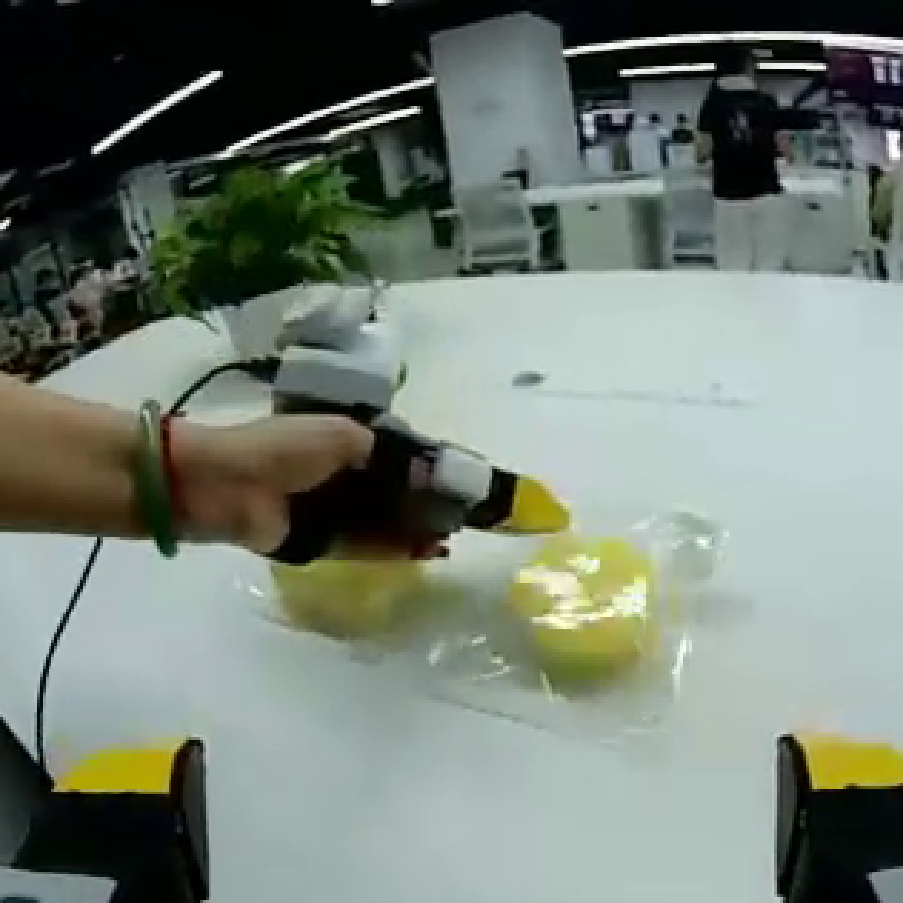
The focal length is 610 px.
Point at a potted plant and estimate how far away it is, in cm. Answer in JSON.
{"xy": [241, 250], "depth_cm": 71.6}
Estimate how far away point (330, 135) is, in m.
4.766
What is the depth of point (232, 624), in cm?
39.4
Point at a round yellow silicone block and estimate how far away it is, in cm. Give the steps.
Location: (584, 598)
Edges: (512, 607), (655, 607)
Size in pixels = 655 - 512 = 143 px
True size ≈ 7.7 cm
Depth = focal length · true size / size in pixels = 610 · 7.7 / 143 = 32.8 cm
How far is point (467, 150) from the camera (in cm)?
476.8
